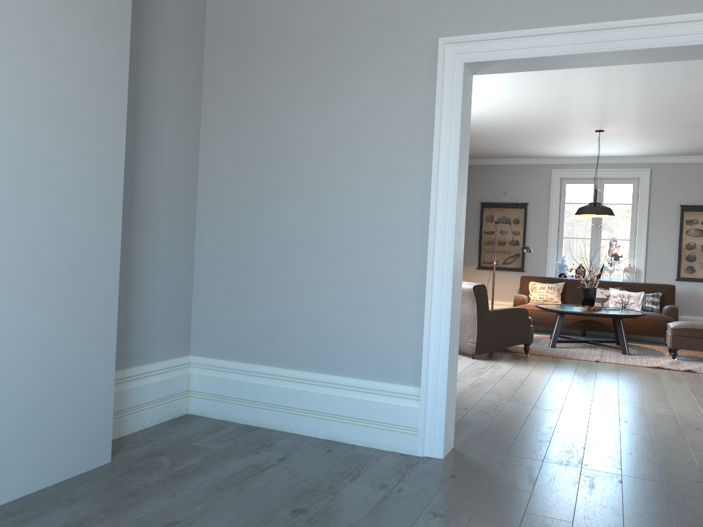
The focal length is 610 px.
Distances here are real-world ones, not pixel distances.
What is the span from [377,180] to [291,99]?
0.74 meters

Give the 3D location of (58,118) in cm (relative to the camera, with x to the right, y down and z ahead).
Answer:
(-122, -59, 253)

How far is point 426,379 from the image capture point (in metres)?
3.19

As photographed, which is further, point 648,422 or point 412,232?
point 648,422

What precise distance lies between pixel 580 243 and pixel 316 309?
7.37 m

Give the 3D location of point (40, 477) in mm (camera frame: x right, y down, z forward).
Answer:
(-1299, 911, 2539)

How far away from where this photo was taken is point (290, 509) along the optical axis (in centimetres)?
247

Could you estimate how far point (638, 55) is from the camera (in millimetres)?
2910

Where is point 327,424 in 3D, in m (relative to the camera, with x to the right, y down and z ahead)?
(-0.13, 0.93, 3.42)

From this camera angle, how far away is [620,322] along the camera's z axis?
23.7ft

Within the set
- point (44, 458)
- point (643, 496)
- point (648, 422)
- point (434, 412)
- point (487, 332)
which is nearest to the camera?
point (44, 458)

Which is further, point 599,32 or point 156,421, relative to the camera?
point 156,421

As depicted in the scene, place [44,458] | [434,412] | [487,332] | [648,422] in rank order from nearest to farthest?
[44,458] < [434,412] < [648,422] < [487,332]

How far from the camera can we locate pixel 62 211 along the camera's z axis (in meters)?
2.57

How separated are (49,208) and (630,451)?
327 centimetres

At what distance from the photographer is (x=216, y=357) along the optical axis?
3.77 metres

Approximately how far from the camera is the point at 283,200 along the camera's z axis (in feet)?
11.8

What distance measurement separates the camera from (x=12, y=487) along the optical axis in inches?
95.4

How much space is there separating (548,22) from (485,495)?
227 centimetres

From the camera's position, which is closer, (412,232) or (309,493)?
(309,493)

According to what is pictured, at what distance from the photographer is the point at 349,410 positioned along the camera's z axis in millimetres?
3362

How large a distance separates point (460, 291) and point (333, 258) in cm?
73

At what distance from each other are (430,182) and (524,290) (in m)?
6.64
